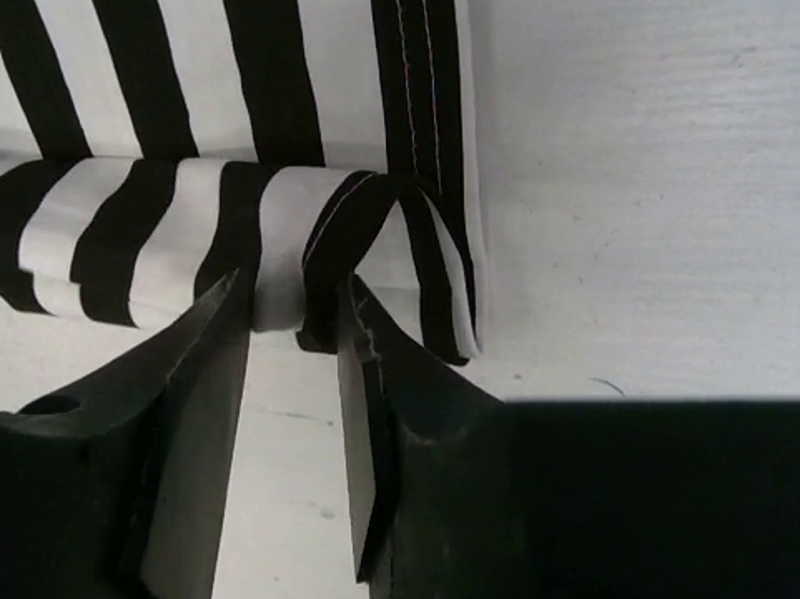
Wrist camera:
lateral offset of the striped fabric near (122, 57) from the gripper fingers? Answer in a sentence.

In the left-right direction, the striped fabric near (122, 57) is displaced from the claw by 5.0 centimetres left.

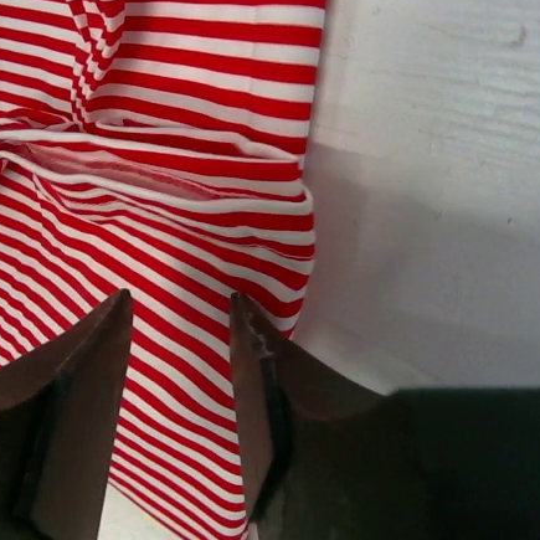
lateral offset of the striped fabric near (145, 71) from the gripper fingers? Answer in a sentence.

In the left-right direction, the striped fabric near (145, 71) is displaced from the claw by 1.3 centimetres left.

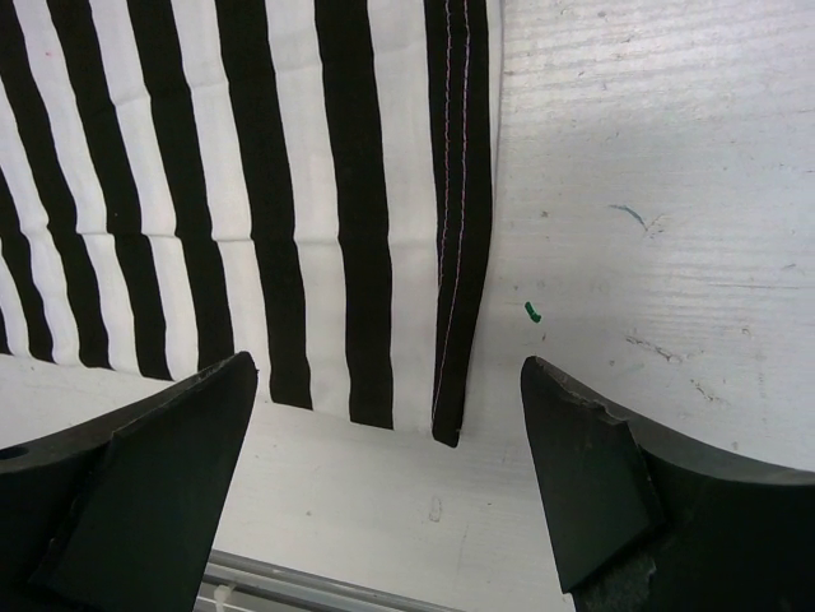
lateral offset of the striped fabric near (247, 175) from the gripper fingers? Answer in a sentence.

In the left-right direction, the striped fabric near (247, 175) is displaced from the claw by 5.7 centimetres left.

